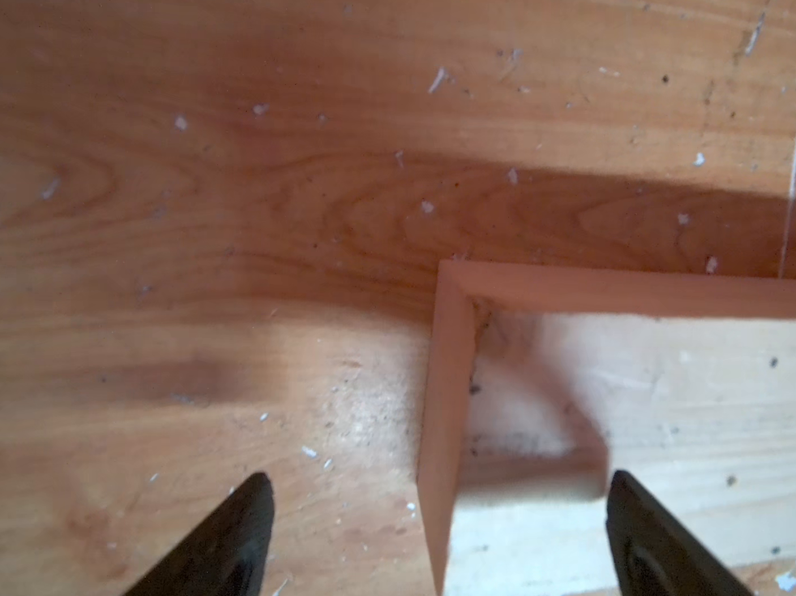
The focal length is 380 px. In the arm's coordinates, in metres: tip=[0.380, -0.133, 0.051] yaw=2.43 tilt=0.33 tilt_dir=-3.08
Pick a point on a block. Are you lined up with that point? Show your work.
Block: pixel (713, 418)
Where the gripper would land: (440, 491)
Gap right in the image ~ 0.073 m
Gap up in the image ~ 0.012 m
Image right, in the arm's axes = (cos(yaw), sin(yaw)) = (cos(2.43), sin(2.43)) = (-0.757, 0.653)
Image up, in the arm's axes = (-sin(yaw), cos(yaw)) = (-0.653, -0.757)
Move = gap right * image right + gap up * image up = 0.073 * (-0.757, 0.653) + 0.012 * (-0.653, -0.757) = (-0.063, 0.039) m
Goal = tip + move = (0.380, -0.133) + (-0.063, 0.039) = (0.317, -0.094) m
Distance to move = sqrt((-0.063)**2 + 0.039**2) = 0.074 m
Lined up (within 0.02 m)? 0.074 >= 0.02, so no
